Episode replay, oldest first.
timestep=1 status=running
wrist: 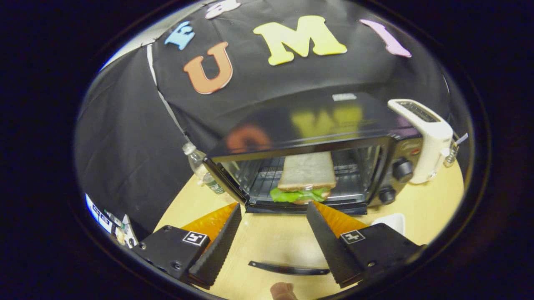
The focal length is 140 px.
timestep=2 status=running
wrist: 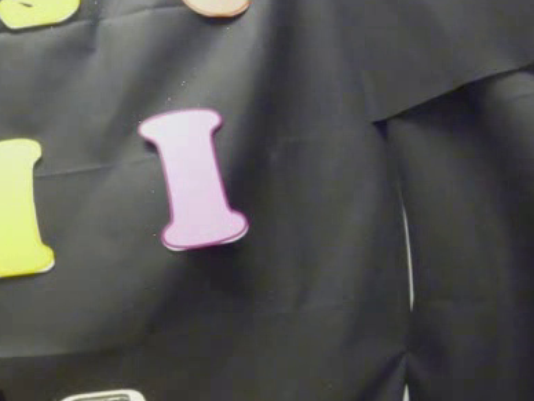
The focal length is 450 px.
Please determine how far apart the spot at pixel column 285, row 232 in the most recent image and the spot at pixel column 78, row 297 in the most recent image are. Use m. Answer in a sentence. The spot at pixel column 285, row 232 in the most recent image and the spot at pixel column 78, row 297 in the most recent image sit about 0.427 m from each other.
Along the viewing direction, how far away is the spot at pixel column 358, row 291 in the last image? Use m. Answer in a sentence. From the lens, the spot at pixel column 358, row 291 in the last image is about 0.884 m away.
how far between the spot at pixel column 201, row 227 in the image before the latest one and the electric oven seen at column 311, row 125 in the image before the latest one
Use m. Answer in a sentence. A straight line from the spot at pixel column 201, row 227 in the image before the latest one to the electric oven seen at column 311, row 125 in the image before the latest one would be 0.219 m long.
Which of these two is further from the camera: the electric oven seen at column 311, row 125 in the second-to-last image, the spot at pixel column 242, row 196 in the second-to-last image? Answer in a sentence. Looking at the electric oven seen at column 311, row 125 in the second-to-last image and the spot at pixel column 242, row 196 in the second-to-last image, the one further back is the spot at pixel column 242, row 196 in the second-to-last image.
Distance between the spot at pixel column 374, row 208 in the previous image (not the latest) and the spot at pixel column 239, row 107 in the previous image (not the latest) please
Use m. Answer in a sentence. The vector from the spot at pixel column 374, row 208 in the previous image (not the latest) to the spot at pixel column 239, row 107 in the previous image (not the latest) has a length of 0.655 m.
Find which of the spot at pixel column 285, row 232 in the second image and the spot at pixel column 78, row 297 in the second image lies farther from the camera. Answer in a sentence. For the spot at pixel column 285, row 232 in the second image versus the spot at pixel column 78, row 297 in the second image, the deeper object is the spot at pixel column 285, row 232 in the second image.
